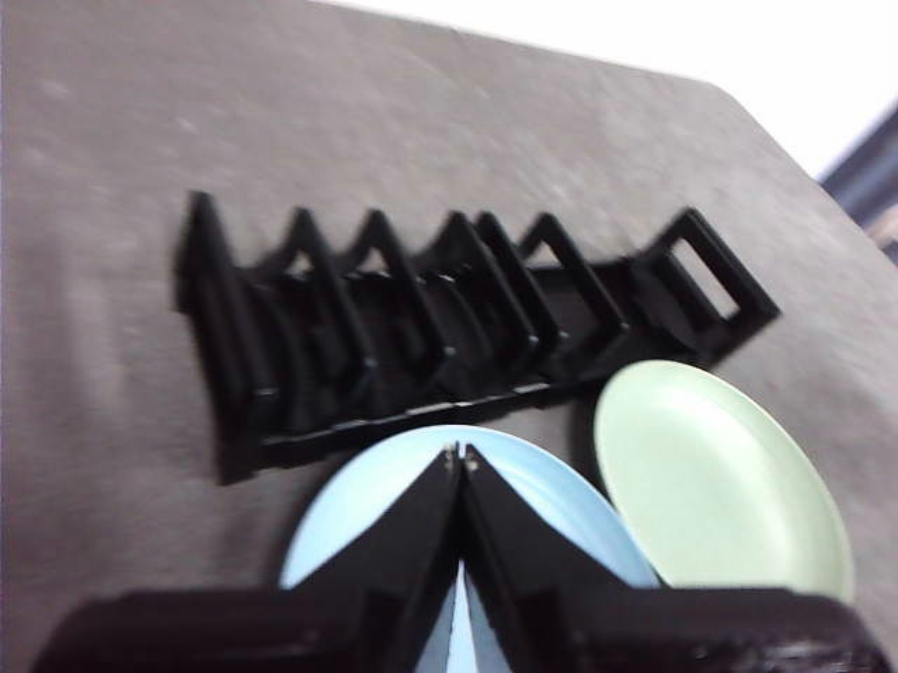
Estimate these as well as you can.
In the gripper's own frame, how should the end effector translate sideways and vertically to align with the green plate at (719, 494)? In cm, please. right 18.0 cm / down 18.7 cm
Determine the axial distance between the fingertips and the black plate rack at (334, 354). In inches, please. 7.5 in
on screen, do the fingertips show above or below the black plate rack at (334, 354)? below
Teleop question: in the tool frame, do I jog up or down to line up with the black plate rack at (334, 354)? down
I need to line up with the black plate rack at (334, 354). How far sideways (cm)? left 6.5 cm
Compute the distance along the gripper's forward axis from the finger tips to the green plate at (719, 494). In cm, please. 26.4 cm
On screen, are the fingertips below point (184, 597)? no
